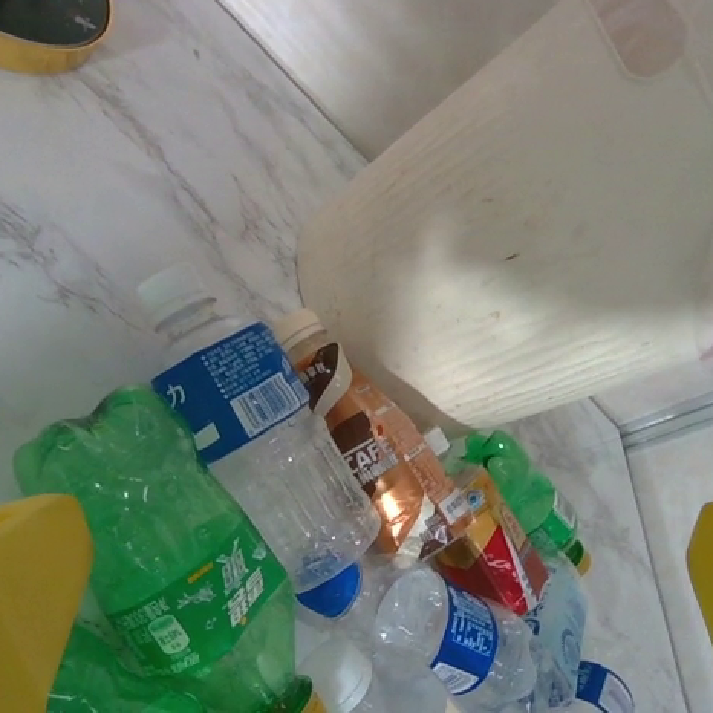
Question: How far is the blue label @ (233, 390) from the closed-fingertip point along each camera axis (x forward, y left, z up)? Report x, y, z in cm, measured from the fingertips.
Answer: (16.9, 6.6, 0.9)

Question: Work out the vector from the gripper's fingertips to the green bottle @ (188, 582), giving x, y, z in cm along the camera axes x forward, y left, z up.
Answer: (11.2, 6.8, -5.3)

